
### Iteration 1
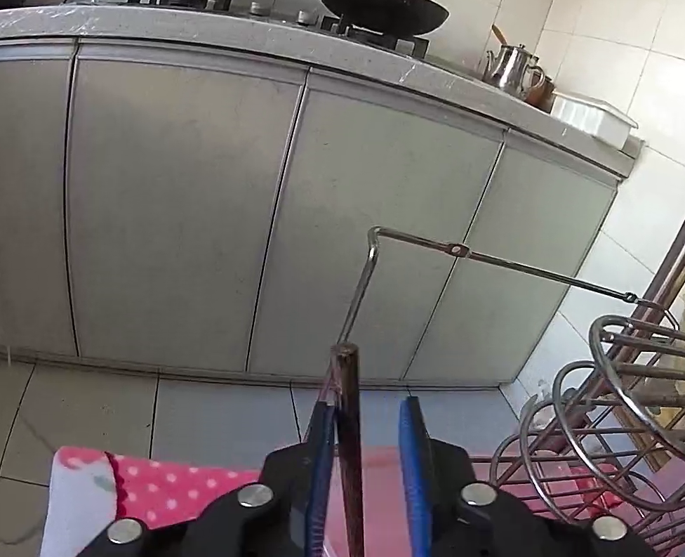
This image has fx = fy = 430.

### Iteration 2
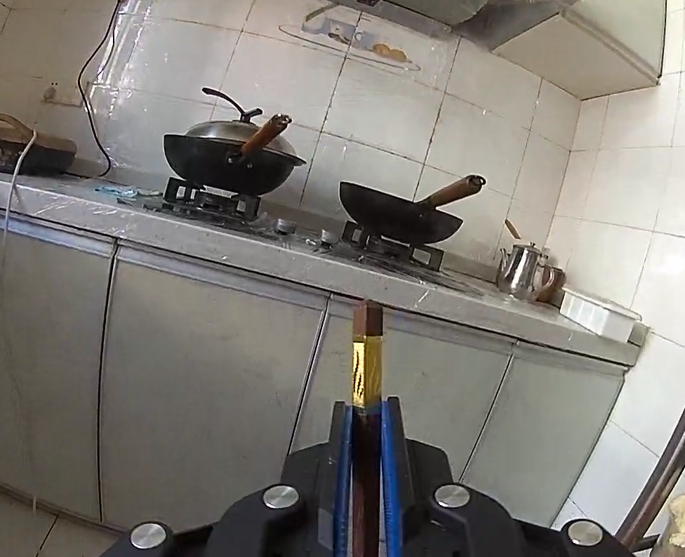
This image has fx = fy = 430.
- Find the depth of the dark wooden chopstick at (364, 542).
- 0.112 metres
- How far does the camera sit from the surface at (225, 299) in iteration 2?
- 0.720 metres
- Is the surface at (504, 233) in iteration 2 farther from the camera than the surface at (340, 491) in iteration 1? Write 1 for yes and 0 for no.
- 1
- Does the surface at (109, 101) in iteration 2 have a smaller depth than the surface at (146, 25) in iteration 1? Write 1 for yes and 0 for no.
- 0
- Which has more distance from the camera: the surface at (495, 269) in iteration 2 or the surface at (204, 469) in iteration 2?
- The surface at (495, 269) in iteration 2
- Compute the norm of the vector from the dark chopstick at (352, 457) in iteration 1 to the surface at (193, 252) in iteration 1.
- 0.707 metres
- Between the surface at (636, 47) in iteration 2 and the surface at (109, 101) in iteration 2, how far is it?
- 1.533 metres
